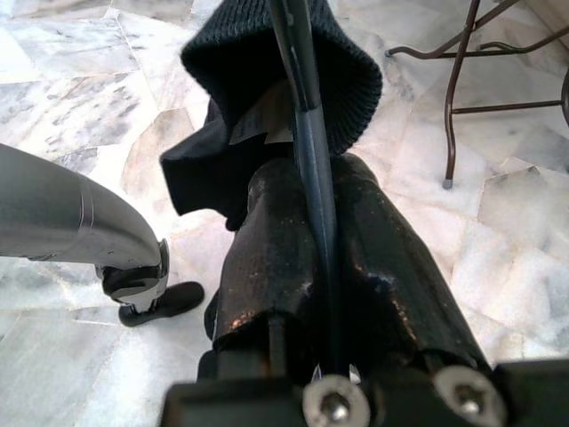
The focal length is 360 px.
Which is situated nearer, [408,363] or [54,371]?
[408,363]

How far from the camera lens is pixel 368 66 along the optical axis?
79mm

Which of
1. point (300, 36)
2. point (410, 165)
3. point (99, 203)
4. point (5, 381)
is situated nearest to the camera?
point (300, 36)

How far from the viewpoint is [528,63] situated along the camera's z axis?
4.140 ft

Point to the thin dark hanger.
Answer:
(300, 81)

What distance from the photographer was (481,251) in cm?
85.6

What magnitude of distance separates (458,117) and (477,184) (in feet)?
0.841

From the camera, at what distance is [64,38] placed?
44.00 inches

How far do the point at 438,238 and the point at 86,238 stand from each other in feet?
2.489

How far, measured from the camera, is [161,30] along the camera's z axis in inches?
46.35

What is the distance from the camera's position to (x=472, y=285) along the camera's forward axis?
0.819m

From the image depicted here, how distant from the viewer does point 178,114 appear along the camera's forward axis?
1006mm

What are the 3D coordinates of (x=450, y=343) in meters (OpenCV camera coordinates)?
(0.032, 0.026, 0.070)

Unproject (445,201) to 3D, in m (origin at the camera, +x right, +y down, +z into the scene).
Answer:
(0.401, -0.019, 0.902)

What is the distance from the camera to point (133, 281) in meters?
0.449

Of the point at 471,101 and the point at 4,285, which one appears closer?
the point at 4,285

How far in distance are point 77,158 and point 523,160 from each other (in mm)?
1206

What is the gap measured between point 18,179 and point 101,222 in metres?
0.087
